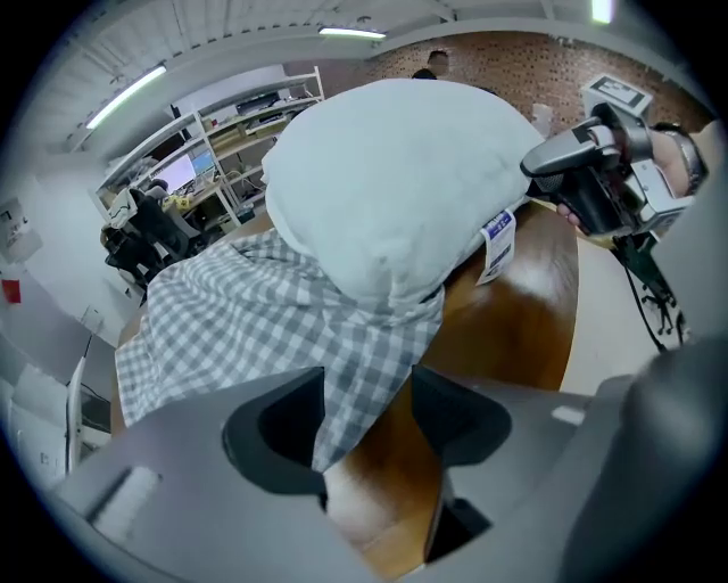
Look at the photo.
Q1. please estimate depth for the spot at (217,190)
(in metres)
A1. 1.40 meters

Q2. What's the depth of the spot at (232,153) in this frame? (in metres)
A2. 1.77 meters

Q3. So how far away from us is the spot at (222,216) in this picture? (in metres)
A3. 1.95 meters

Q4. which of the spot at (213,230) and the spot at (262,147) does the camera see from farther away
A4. the spot at (262,147)

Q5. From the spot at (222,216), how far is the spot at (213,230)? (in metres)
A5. 0.57 meters

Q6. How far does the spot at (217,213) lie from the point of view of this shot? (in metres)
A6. 2.17 meters

